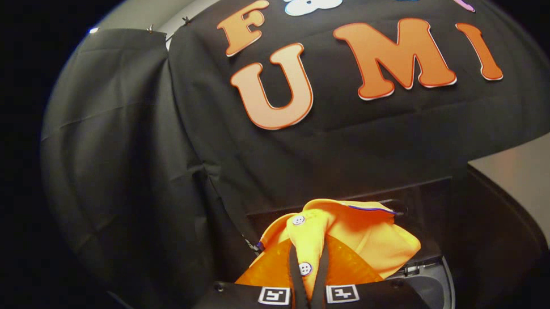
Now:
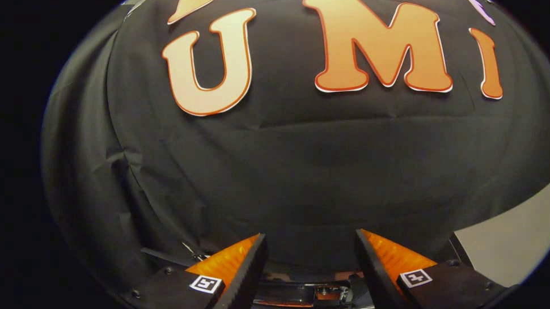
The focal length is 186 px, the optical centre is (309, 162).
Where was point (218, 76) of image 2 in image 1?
[286, 97]
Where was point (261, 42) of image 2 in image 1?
[313, 70]
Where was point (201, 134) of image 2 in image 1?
[275, 143]
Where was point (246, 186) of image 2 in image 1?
[316, 182]
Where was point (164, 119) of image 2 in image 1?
[239, 134]
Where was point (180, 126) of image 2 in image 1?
[254, 139]
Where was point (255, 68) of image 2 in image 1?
[313, 89]
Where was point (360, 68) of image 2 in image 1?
[386, 79]
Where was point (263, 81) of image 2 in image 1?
[320, 97]
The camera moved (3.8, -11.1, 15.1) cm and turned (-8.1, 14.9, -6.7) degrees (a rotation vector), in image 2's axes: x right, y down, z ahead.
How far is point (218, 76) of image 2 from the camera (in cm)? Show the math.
In image 1: (286, 97)
Lens distortion: too large to triangulate
Depth ≈ 39.6 cm
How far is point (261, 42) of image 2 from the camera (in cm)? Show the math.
In image 1: (313, 70)
Lens distortion: too large to triangulate
Depth ≈ 34.6 cm
